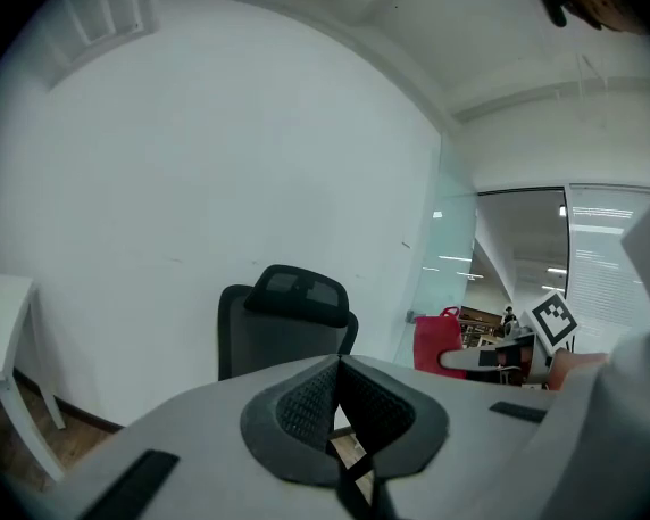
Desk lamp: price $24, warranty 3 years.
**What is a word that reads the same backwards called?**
It is called a palindrome.

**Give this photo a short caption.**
Robot gripper view of a white-walled office

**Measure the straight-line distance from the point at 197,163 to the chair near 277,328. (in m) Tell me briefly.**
Straight line: 0.673 m.

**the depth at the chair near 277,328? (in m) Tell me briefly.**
That's 0.572 m.

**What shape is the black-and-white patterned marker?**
Square

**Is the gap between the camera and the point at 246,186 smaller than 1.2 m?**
yes

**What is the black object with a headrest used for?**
It is used for sitting on, usually at a desk.

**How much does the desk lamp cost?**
The desk lamp costs $24.

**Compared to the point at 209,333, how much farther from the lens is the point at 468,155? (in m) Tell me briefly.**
I'd say 0.807 m.

